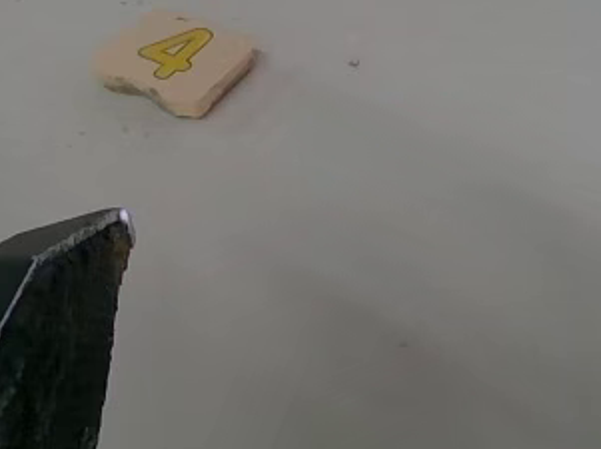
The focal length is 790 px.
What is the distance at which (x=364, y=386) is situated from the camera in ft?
0.436

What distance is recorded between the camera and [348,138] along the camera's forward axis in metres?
0.178

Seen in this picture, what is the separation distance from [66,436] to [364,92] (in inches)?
5.01

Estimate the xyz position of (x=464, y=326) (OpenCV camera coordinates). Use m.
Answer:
(0.029, 0.018, 0.138)

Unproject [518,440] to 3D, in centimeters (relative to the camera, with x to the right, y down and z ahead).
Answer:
(3.3, 3.2, 11.8)

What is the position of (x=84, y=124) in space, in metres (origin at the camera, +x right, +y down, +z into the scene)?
(-0.051, -0.024, 0.186)

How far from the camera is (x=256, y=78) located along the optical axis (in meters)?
0.193

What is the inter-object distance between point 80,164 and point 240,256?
1.87 inches

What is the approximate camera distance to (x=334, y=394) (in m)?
0.132

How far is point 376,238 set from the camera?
157 millimetres

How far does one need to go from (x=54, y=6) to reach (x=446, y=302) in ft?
0.469

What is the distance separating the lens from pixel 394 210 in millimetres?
162

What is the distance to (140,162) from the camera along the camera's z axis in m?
0.177

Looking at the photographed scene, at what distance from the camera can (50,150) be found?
7.12 inches

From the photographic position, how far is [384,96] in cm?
18.6

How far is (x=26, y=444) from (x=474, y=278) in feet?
0.311

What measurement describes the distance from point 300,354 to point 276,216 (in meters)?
0.036
